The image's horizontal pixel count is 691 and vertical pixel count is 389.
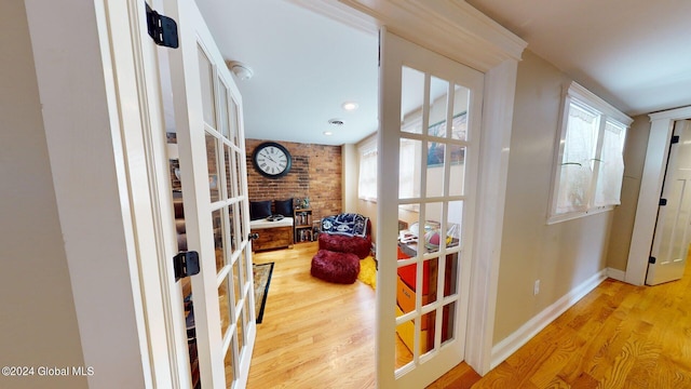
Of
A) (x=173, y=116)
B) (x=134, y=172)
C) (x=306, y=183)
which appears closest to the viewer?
(x=134, y=172)

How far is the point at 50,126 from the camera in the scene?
1.23ft

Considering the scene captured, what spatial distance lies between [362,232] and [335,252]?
2.13 feet

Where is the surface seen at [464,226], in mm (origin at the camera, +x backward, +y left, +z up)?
(-1172, -714, -191)

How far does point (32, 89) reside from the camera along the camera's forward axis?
1.21ft

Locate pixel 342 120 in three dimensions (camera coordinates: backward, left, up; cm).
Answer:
(-251, 3, 95)

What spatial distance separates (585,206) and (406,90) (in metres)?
1.97

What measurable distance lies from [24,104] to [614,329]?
3310 mm

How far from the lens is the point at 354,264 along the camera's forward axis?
7.91 ft

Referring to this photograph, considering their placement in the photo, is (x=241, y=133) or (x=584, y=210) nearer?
(x=241, y=133)

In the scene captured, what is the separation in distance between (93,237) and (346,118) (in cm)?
233

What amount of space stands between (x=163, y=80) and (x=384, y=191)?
852 millimetres

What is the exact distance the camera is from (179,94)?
0.60 metres

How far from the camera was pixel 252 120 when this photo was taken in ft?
8.27

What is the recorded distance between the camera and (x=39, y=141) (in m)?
0.38

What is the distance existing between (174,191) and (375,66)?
1375mm

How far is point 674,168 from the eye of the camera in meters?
2.05

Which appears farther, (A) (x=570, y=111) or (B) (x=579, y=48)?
(A) (x=570, y=111)

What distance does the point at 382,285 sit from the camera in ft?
3.02

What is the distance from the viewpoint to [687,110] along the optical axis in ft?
6.13

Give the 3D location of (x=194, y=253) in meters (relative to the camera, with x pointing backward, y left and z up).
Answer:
(-0.65, 0.50, -0.19)

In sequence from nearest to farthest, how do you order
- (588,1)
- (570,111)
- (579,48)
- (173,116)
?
(173,116)
(588,1)
(579,48)
(570,111)

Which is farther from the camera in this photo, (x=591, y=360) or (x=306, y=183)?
(x=306, y=183)
